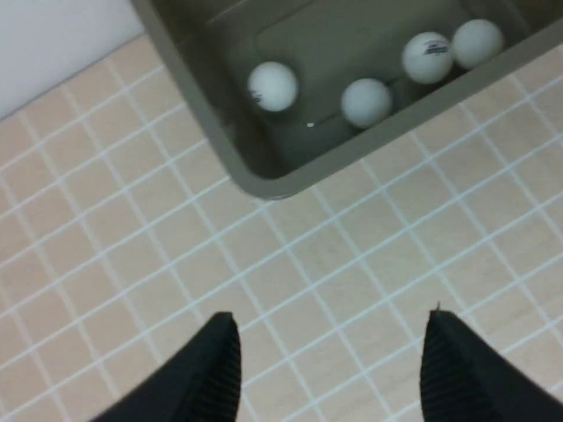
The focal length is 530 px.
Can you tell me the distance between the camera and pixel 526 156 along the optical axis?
415 millimetres

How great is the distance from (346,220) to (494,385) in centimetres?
35.5

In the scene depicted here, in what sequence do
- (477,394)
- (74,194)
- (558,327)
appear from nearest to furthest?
(477,394)
(558,327)
(74,194)

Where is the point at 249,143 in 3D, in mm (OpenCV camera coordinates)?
(-24, -52, 411)

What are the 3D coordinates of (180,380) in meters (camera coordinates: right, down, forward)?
(-0.016, 0.027, 0.086)

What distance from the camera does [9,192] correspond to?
498 millimetres

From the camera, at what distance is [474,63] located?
0.41 metres

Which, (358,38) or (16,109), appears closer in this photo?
(358,38)

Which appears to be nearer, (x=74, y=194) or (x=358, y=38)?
(x=358, y=38)

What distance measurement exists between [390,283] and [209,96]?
201 millimetres

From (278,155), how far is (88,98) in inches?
7.31

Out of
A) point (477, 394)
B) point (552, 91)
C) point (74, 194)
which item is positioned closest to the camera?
point (477, 394)

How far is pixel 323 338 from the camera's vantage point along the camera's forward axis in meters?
0.42

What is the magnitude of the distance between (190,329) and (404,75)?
278 millimetres

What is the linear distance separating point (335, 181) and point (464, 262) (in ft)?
0.41

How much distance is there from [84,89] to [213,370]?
459 millimetres

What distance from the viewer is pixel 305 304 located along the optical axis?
0.43 meters

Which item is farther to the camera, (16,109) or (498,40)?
(16,109)

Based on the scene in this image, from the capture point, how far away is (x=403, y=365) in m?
0.41

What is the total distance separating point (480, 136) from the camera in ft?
1.39

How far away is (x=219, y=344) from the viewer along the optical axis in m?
0.10

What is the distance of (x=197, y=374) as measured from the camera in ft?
0.29

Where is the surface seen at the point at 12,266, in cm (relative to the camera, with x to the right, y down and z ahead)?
(-23.6, 5.0, 48.8)
